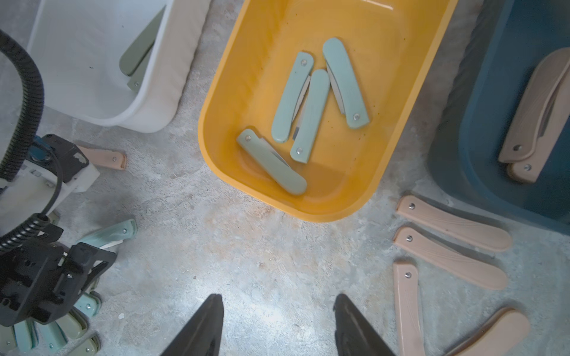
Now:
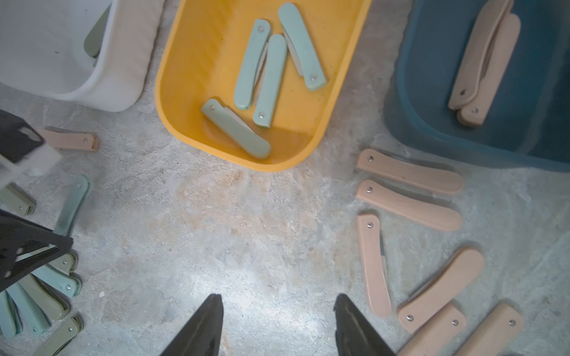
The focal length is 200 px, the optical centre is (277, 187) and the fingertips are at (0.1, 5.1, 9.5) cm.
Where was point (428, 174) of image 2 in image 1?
[473, 229]
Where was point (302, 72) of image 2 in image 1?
[345, 110]
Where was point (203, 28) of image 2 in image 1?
[246, 58]
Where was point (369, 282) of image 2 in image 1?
[403, 333]
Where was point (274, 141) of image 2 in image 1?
[310, 178]
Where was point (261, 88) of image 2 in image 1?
[300, 122]
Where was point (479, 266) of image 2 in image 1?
[524, 330]
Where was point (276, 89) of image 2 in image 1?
[316, 125]
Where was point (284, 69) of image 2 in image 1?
[325, 105]
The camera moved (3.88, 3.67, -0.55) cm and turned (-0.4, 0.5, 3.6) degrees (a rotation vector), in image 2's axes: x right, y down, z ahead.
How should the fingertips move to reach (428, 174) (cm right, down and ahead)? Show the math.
Same point in image 1: (473, 229)
Lens distortion: small
Corrected for the turn = (473, 229) rotated by (0.4, -0.5, -3.6) degrees = (472, 215)
Parallax in x = 472 - 428 = 44 px
Pixels from centre = 472 - 277 = 195 px
Depth = (focal length × move right - pixels from centre × move ahead) / parallax = (200 × 3.88 - 195 × (-0.55)) / 44 = (776 - (-107.25)) / 44 = 883.25 / 44 = 20.1 cm
Right of the camera ≈ 15.3 cm
Down from the camera ≈ -1.2 cm
Offset = (right, down, depth) - fingertips = (15.3, -1.2, 20.1) - (0.1, 5.1, 9.5) = (15.2, -6.3, 10.6) cm
Between the fingers? no
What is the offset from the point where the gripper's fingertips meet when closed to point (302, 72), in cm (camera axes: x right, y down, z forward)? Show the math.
Same point in image 1: (345, 110)
Lens distortion: small
Corrected for the turn = (345, 110) rotated by (0.4, -0.5, -3.6) degrees = (338, 105)
Parallax in x = 338 - 302 = 36 px
Pixels from centre = 338 - 277 = 61 px
Depth = (focal length × move right - pixels from centre × move ahead) / parallax = (200 × 3.88 - 61 × (-0.55)) / 36 = (776 - (-33.55)) / 36 = 809.55 / 36 = 22.5 cm
Right of the camera ≈ 2.9 cm
Down from the camera ≈ -12.1 cm
Offset = (right, down, depth) - fingertips = (2.9, -12.1, 22.5) - (0.1, 5.1, 9.5) = (2.8, -17.2, 13.0) cm
Between the fingers? no
